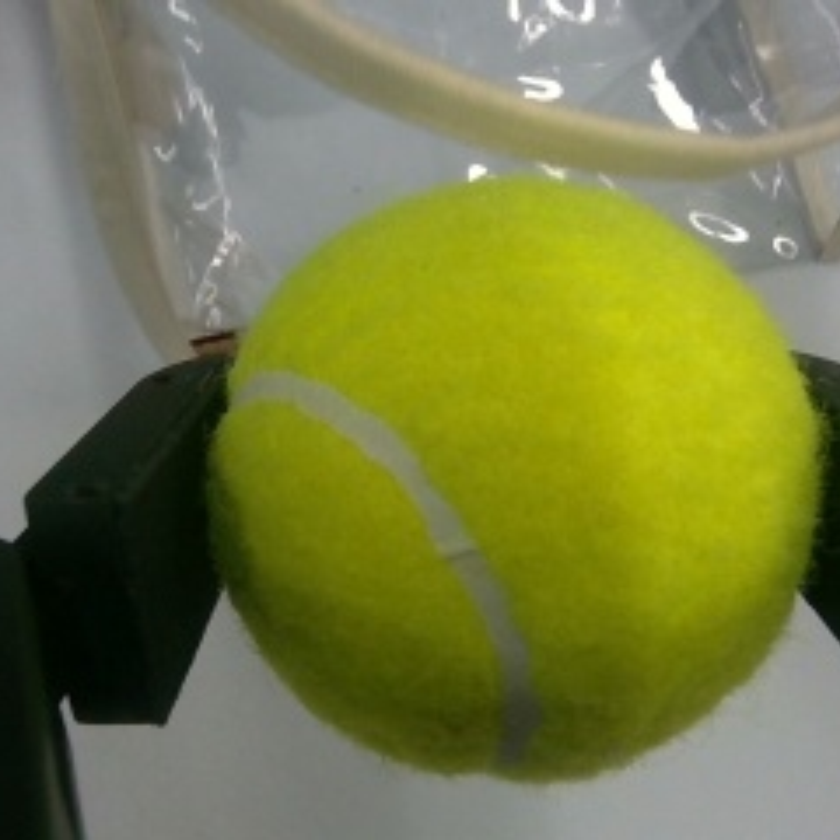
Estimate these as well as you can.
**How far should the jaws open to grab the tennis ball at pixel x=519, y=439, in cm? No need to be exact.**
7 centimetres

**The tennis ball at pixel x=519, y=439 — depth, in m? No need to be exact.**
0.07 metres

